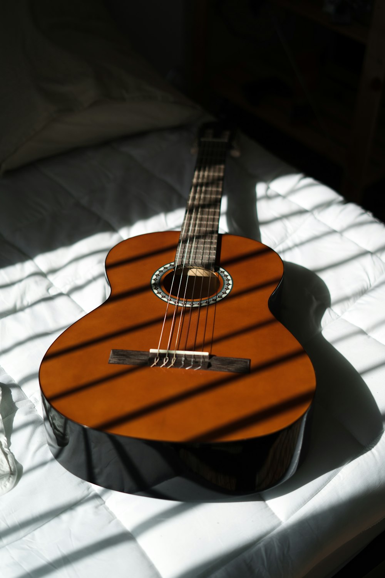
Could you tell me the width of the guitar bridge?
3 centimeters
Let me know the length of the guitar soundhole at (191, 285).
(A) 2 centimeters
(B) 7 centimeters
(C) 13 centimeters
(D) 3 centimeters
(C)
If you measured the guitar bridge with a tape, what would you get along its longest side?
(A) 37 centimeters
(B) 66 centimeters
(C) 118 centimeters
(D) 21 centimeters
(D)
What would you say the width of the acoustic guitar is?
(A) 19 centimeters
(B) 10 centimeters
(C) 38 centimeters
(C)
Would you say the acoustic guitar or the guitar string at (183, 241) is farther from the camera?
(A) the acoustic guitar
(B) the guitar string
(B)
